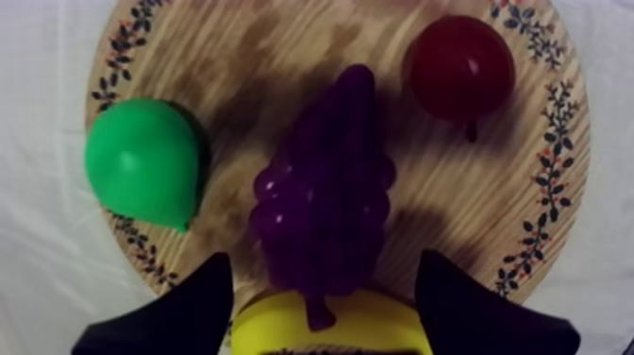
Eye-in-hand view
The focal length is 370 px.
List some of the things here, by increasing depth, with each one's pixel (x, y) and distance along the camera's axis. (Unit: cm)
1. red toy fruit: [461, 69]; 13.8 cm
2. purple toy grape bunch: [319, 217]; 16.4 cm
3. green toy fruit: [142, 158]; 16.5 cm
4. round wooden plate: [503, 206]; 19.3 cm

